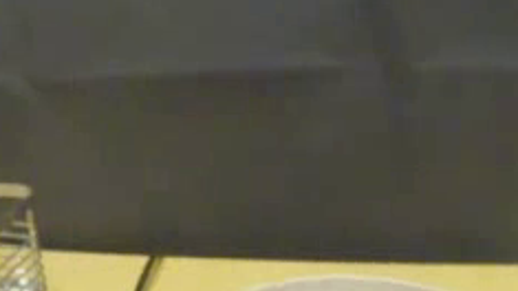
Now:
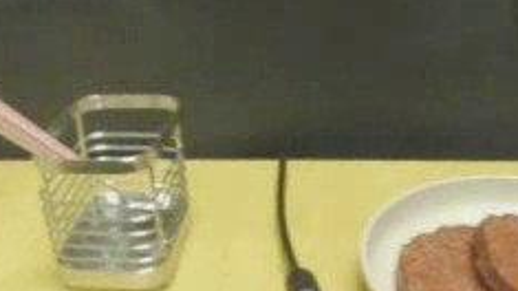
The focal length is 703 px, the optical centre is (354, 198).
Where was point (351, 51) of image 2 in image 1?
[226, 146]
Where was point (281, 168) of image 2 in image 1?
[151, 265]
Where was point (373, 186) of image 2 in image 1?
[232, 283]
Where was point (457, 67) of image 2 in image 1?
[333, 162]
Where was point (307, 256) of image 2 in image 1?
out of view
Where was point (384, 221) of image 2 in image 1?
out of view
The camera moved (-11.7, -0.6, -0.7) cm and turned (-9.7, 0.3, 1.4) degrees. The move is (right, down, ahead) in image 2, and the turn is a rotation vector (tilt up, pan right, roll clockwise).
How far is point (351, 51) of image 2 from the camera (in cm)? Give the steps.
Same point in image 1: (226, 146)
Lens distortion: too large to triangulate
Estimated depth ≈ 60.3 cm
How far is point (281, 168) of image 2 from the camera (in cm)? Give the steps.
Same point in image 1: (151, 265)
Lens distortion: too large to triangulate
Estimated depth ≈ 60.5 cm
